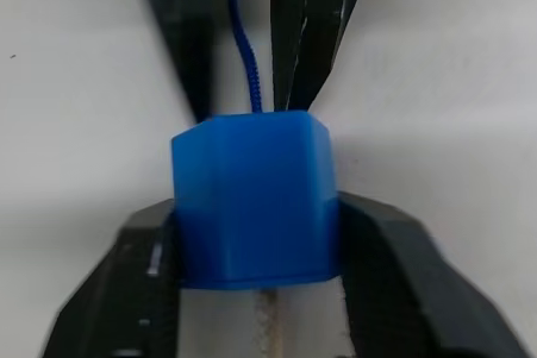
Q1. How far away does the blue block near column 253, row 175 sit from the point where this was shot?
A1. 8.1 cm

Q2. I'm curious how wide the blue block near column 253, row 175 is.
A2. 3.0 cm

